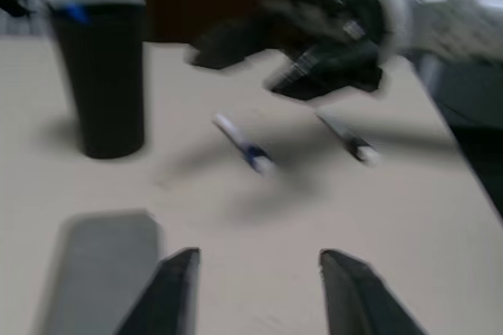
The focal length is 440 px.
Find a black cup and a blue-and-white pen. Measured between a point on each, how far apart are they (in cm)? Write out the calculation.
Black cup: pixel (99, 35), depth: about 30.4 cm
Blue-and-white pen: pixel (255, 156), depth: about 36.0 cm
Gap across the image: about 13.8 cm
Depth gap = 36.0 - 30.4 = 5.6 cm
Straight-line distance = sqrt(gap across the image^2 + depth gap^2) = sqrt(13.8^2 + 5.6^2) = 14.9 cm
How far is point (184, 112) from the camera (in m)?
0.465
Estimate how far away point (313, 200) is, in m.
0.327
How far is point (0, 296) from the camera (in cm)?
24.6
